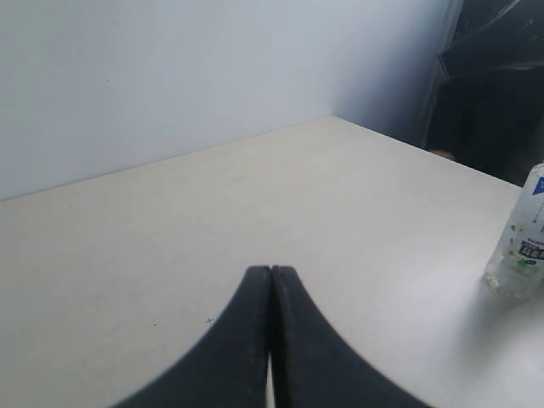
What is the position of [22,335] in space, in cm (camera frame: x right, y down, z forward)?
(-24.9, 15.1, 42.4)

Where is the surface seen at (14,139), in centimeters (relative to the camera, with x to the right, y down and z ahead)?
(-37.4, -6.6, 61.6)

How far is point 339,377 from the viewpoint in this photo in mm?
67

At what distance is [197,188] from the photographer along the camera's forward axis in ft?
2.351

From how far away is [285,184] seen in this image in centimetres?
75.6

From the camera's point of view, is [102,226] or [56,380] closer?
[56,380]

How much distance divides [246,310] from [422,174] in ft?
2.640

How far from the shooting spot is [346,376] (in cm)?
6.7

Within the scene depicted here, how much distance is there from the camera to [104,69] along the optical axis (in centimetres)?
66.1

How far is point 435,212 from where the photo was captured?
2.313 ft

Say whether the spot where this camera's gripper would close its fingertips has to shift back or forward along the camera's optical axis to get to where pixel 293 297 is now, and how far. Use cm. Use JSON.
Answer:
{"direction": "back", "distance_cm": 2.4}

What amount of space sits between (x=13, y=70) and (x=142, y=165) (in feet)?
0.856

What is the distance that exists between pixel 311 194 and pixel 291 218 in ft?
0.298

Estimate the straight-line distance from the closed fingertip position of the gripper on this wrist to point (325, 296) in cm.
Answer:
40.6

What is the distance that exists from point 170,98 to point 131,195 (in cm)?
20.0

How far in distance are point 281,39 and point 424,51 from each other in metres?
0.625

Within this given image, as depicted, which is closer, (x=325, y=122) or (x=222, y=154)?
(x=222, y=154)

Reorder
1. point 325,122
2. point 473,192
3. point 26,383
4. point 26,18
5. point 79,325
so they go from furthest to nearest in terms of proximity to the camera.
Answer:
point 325,122 > point 473,192 > point 26,18 > point 79,325 > point 26,383

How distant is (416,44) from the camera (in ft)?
4.097

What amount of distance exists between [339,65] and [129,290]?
30.47 inches

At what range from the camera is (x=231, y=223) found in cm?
62.7

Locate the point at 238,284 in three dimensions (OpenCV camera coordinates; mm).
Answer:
(-39, 122, 513)

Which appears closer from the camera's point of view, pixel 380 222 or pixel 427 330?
pixel 427 330

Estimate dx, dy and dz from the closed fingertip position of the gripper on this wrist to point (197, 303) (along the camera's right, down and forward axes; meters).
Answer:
(-0.085, 0.103, 0.361)

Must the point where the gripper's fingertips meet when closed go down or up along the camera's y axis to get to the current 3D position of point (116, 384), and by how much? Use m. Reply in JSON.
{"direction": "down", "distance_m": 0.150}

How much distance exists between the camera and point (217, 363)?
7.0cm

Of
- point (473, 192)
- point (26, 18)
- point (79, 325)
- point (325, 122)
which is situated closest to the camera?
point (79, 325)
